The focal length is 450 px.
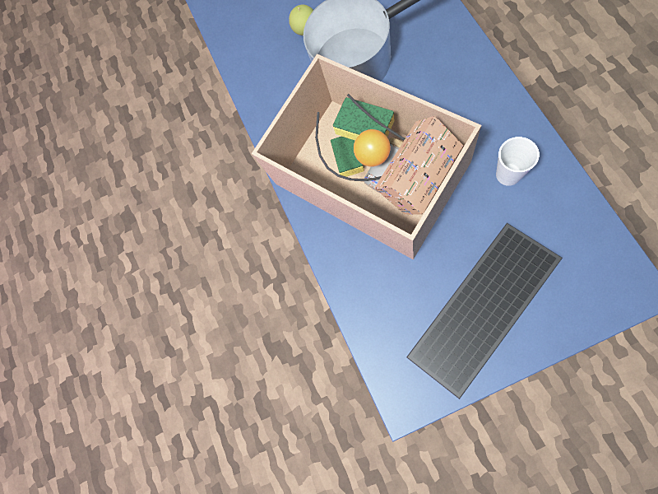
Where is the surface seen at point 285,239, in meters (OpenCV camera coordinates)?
(-0.181, -0.033, 1.867)

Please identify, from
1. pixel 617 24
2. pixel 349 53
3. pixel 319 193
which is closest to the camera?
pixel 319 193

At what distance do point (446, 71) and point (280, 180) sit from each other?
1.583ft

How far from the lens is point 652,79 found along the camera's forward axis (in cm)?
173.8

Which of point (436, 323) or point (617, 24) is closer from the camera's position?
point (436, 323)

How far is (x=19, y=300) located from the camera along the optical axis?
6.692 ft

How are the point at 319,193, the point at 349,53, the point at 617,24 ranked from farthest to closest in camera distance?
the point at 617,24
the point at 349,53
the point at 319,193

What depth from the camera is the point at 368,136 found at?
86.5cm

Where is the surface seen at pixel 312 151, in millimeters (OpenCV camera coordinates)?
(-41, -232, 1088)

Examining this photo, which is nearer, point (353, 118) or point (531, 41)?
point (353, 118)

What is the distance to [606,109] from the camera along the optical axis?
68.67 inches

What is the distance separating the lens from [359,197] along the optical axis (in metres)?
1.038

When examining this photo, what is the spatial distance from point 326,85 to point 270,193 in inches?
36.77

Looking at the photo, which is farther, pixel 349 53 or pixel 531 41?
pixel 531 41

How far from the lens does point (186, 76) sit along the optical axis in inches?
85.13

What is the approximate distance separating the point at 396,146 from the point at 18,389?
1.978 m

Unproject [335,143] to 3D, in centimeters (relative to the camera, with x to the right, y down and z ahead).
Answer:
(1.6, -24.1, 104.0)

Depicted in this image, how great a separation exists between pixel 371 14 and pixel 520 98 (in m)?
0.407

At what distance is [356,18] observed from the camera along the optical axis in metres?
1.113

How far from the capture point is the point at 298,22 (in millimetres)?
1120

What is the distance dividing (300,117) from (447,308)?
53.3 centimetres

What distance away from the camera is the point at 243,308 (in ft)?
6.003

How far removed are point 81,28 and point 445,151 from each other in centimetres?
235.6
